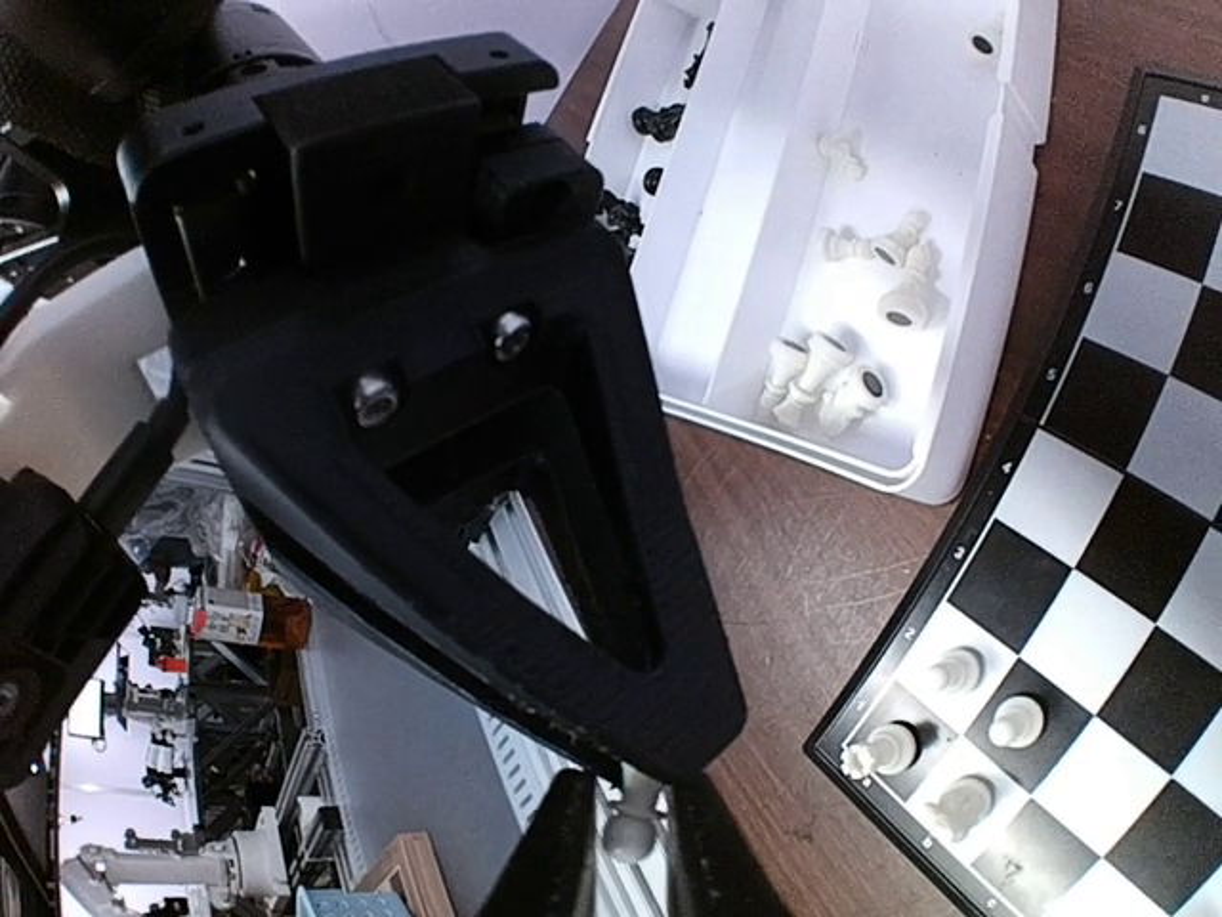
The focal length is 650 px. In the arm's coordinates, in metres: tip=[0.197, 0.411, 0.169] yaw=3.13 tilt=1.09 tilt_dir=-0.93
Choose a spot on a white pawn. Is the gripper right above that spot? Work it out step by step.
White pawn: pixel (1016, 726)
Going straight down, the gripper lands at: (960, 720)
Error right in the image ≈ 0.021 m
Error up in the image ≈ -0.004 m
Image right, in the arm's axes = (cos(yaw), sin(yaw)) = (cos(3.13), sin(3.13)) = (-1.000, 0.012)
Image up, in the arm's axes = (-sin(yaw), cos(yaw)) = (-0.012, -1.000)
Move = error right × image right + error up × image up = 0.021 × (-1.000, 0.012) + (-0.004) × (-0.012, -1.000) = (-0.021, 0.004) m
Target = tip + move = (0.197, 0.411) + (-0.021, 0.004) = (0.176, 0.415) m
Distance to move = √((-0.021)² + 0.004²) = 0.021 m
Lined up (within 0.02 m)? 0.021 ≥ 0.02, so no
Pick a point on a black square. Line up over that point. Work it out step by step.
Black square: pixel (1012, 581)
Going straight down, the gripper lands at: (960, 720)
Error right in the image ≈ 0.023 m
Error up in the image ≈ 0.041 m
Image right, in the arm's axes = (cos(yaw), sin(yaw)) = (cos(3.13), sin(3.13)) = (-1.000, 0.012)
Image up, in the arm's axes = (-sin(yaw), cos(yaw)) = (-0.012, -1.000)
Move = error right × image right + error up × image up = 0.023 × (-1.000, 0.012) + 0.041 × (-0.012, -1.000) = (-0.023, -0.041) m
Target = tip + move = (0.197, 0.411) + (-0.023, -0.041) = (0.174, 0.370) m
Distance to move = √((-0.023)² + (-0.041)²) = 0.047 m
Lined up already (within 0.02 m)? 0.047 ≥ 0.02, so no
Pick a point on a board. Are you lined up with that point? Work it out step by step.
Board: pixel (1075, 572)
Going straight down, the gripper lands at: (960, 720)
Error right in the image ≈ 0.044 m
Error up in the image ≈ 0.040 m
Image right, in the arm's axes = (cos(yaw), sin(yaw)) = (cos(3.13), sin(3.13)) = (-1.000, 0.012)
Image up, in the arm's axes = (-sin(yaw), cos(yaw)) = (-0.012, -1.000)
Move = error right × image right + error up × image up = 0.044 × (-1.000, 0.012) + 0.040 × (-0.012, -1.000) = (-0.044, -0.039) m
Target = tip + move = (0.197, 0.411) + (-0.044, -0.039) = (0.153, 0.372) m
Distance to move = √((-0.044)² + (-0.039)²) = 0.059 m
Lined up (within 0.02 m)? 0.059 ≥ 0.02, so no
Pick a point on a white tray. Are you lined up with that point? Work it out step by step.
White tray: pixel (888, 67)
Going straight down, the gripper lands at: (960, 720)
Error right in the image ≈ 0.033 m (measured in the arm's xy plane; from this camera angle, the point appears left of the landing spot)
Error up in the image ≈ 0.275 m
Image right, in the arm's axes = (cos(yaw), sin(yaw)) = (cos(3.13), sin(3.13)) = (-1.000, 0.012)
Image up, in the arm's axes = (-sin(yaw), cos(yaw)) = (-0.012, -1.000)
Move = error right × image right + error up × image up = 0.033 × (-1.000, 0.012) + 0.275 × (-0.012, -1.000) = (-0.036, -0.275) m
Target = tip + move = (0.197, 0.411) + (-0.036, -0.275) = (0.161, 0.136) m
Distance to move = √((-0.036)² + (-0.275)²) = 0.277 m
Lined up (within 0.02 m)? 0.277 ≥ 0.02, so no
